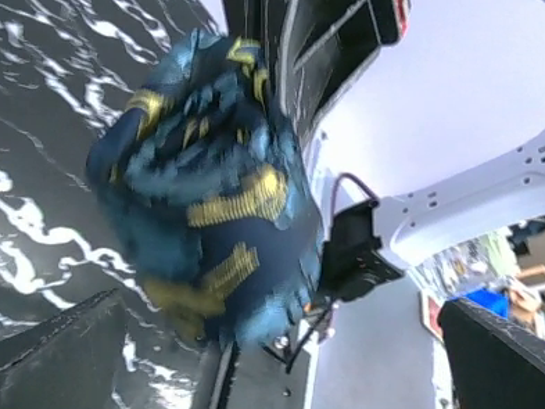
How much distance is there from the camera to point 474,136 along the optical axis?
803 mm

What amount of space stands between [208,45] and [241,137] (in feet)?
0.14

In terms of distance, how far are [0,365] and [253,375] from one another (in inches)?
18.57

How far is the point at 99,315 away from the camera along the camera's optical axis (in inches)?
4.98

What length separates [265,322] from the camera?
15.6 cm

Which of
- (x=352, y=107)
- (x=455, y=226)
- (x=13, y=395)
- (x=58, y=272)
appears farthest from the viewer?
(x=352, y=107)

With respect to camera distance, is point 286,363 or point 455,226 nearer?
point 455,226

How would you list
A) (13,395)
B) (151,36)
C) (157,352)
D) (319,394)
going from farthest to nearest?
1. (319,394)
2. (151,36)
3. (157,352)
4. (13,395)

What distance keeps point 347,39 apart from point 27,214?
279mm

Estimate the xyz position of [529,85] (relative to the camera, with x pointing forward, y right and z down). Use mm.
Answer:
(723, 347, -161)

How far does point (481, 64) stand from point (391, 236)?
0.34 m

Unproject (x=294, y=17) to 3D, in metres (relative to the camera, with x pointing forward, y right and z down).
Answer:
(0.188, 0.008, -0.064)

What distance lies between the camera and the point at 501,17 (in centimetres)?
66.8

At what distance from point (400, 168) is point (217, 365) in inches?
19.85

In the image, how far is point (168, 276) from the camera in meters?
0.14

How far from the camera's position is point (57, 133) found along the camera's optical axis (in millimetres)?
440

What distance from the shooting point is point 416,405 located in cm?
84.0

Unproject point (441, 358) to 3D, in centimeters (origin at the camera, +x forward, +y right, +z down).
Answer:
(99.6, 32.1, 29.2)

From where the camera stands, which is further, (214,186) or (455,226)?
(455,226)

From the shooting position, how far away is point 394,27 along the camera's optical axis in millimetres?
225

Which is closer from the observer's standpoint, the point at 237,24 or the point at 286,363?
the point at 237,24

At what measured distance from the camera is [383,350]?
801 mm

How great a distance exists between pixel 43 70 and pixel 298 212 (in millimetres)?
375
